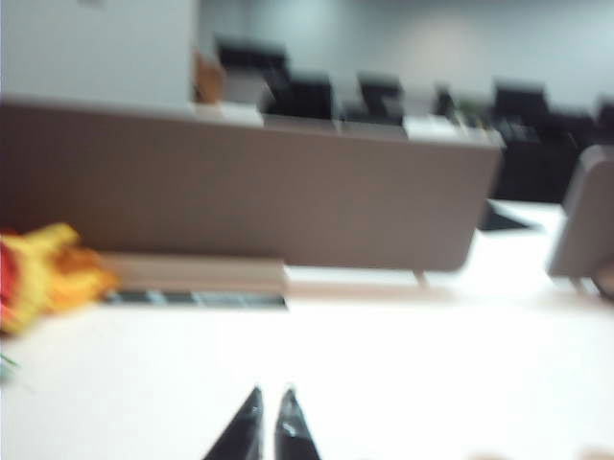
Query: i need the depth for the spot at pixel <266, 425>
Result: About 0.559 m
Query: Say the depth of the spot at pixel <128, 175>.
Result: About 0.811 m
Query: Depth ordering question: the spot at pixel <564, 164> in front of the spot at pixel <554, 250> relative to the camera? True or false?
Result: False
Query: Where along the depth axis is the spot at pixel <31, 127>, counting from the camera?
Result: About 0.756 m
